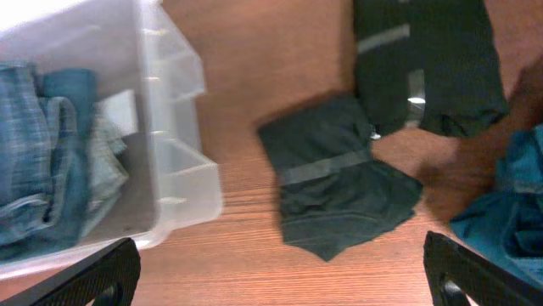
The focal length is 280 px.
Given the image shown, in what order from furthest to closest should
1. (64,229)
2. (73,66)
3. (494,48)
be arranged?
1. (73,66)
2. (64,229)
3. (494,48)

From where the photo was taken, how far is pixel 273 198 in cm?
32.7

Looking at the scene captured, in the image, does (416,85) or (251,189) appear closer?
(416,85)

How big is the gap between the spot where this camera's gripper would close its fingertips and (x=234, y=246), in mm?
249

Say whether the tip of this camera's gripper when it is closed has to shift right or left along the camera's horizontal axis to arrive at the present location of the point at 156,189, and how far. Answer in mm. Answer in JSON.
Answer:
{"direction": "left", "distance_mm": 87}

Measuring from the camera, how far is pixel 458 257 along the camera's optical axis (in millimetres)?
72

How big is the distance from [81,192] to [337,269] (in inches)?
12.27

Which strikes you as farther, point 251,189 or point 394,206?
point 251,189

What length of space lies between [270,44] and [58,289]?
355 mm

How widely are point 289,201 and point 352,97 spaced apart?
5.04 inches

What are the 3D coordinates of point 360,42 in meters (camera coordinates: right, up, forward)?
(0.098, 0.117, 0.295)

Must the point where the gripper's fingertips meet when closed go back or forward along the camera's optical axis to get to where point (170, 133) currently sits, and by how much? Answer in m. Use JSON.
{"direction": "forward", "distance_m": 0.145}

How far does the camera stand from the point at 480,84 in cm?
24.5

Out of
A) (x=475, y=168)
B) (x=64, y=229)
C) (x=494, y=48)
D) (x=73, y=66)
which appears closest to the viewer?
(x=494, y=48)

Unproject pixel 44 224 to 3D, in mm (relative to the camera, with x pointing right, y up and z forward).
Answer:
(-252, -82, 306)

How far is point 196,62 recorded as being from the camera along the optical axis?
14.98 inches

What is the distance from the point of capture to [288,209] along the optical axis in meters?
0.29

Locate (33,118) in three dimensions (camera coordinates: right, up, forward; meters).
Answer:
(-0.278, 0.039, 0.321)

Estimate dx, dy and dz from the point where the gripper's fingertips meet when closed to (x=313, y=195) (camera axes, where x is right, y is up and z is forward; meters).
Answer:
(0.045, -0.009, 0.181)

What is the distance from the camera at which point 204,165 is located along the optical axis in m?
0.33

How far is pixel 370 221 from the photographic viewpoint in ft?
0.84

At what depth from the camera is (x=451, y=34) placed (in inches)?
10.07

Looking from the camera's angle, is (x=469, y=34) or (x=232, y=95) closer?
(x=469, y=34)

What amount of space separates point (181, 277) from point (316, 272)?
167 millimetres

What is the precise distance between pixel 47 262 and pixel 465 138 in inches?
16.06

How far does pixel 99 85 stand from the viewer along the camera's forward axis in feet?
1.39

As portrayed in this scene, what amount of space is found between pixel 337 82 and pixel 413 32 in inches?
3.75
